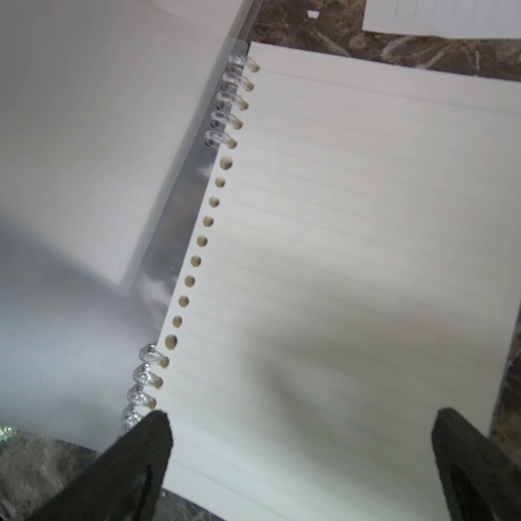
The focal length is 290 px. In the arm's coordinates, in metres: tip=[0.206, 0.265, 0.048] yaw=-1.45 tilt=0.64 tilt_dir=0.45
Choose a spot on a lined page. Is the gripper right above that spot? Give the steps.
Lined page: at (345, 306)
Where the gripper would land: (322, 393)
Gap right in the picture ≈ 0.010 m
Gap up in the picture ≈ 0.036 m
Picture right, in the arm's axes = (cos(yaw), sin(yaw)) = (cos(-1.45), sin(-1.45)) = (0.121, -0.993)
Picture up, in the arm's axes = (-sin(yaw), cos(yaw)) = (0.993, 0.121)
Move = gap right · picture right + gap up · picture up = 0.010 · (0.121, -0.993) + 0.036 · (0.993, 0.121) = (0.037, -0.006) m
Target = tip + move = (0.206, 0.265) + (0.037, -0.006) = (0.243, 0.259) m
Distance to move = √(0.037² + (-0.006)²) = 0.037 m
Lined up (within 0.02 m)? 0.037 ≥ 0.02, so no
